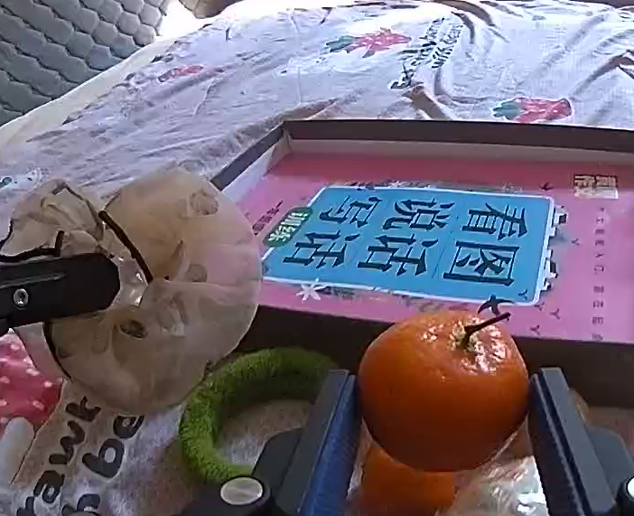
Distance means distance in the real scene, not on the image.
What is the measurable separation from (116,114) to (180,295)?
557 mm

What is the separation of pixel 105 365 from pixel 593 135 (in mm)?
349

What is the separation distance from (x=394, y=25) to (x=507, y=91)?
28.9cm

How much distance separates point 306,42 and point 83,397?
0.60m

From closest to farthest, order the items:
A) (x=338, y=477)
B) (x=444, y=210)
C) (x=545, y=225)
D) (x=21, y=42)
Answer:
(x=338, y=477), (x=545, y=225), (x=444, y=210), (x=21, y=42)

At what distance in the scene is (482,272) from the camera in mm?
293

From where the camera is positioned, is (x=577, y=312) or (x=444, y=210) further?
(x=444, y=210)

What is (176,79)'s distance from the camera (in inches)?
27.96

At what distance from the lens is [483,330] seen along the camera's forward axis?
0.11m

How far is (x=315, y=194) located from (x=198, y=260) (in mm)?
241

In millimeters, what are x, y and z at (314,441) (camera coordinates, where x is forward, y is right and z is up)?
(92, -1, -31)

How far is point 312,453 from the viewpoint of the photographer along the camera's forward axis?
0.290 feet

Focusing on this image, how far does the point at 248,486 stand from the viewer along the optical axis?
80 millimetres

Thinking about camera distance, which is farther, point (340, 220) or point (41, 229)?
point (340, 220)

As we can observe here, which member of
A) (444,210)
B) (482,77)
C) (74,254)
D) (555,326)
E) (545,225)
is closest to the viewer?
(74,254)

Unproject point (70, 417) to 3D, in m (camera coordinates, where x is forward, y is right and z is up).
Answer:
(0.263, -0.132, -0.081)

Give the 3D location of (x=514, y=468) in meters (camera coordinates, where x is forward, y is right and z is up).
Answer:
(0.155, 0.058, -0.066)

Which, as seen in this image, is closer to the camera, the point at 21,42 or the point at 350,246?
the point at 350,246

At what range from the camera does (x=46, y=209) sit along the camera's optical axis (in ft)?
0.60

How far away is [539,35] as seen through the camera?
2.029ft

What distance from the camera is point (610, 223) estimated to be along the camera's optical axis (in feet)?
0.99

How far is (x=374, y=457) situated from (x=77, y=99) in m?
0.76

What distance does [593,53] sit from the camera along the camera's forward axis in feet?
1.80
